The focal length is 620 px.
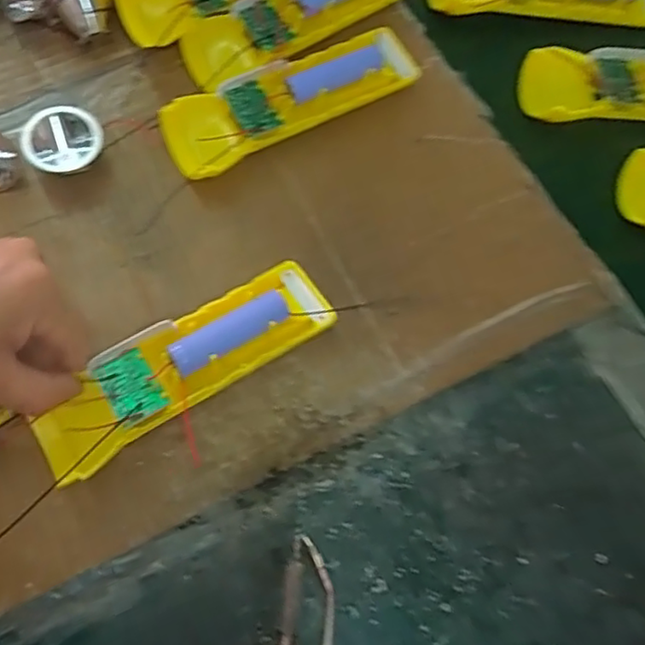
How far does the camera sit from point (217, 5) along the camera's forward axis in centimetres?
35.6

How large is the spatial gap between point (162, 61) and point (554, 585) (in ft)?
1.191

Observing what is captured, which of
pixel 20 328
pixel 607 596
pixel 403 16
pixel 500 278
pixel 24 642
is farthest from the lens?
pixel 403 16

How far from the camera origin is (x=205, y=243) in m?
0.348

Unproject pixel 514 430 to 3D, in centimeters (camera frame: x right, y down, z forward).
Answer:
(9.5, 5.3, 35.0)

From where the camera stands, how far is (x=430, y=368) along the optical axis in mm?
347

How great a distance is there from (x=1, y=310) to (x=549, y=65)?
351 millimetres

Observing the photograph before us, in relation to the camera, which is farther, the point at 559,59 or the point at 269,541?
the point at 559,59

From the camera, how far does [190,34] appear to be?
1.164 ft

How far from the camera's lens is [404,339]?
0.351m

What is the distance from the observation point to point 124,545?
0.302 meters

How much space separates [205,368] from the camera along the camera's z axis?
305mm

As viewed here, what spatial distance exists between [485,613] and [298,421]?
121 millimetres

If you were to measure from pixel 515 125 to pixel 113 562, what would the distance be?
0.378m

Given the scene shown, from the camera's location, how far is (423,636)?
318 mm

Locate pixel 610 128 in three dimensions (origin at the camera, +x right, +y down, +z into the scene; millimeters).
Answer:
(178, -127, 422)

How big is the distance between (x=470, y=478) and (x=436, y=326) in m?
0.079

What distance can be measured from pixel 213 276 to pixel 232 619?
173mm

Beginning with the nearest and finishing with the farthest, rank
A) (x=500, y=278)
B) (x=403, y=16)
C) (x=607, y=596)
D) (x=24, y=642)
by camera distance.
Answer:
(x=24, y=642) → (x=607, y=596) → (x=500, y=278) → (x=403, y=16)

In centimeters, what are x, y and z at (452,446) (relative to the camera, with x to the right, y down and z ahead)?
(6.3, 6.2, 34.5)

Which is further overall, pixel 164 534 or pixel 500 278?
pixel 500 278

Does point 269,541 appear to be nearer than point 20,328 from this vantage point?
No

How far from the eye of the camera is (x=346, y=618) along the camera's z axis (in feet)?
1.030
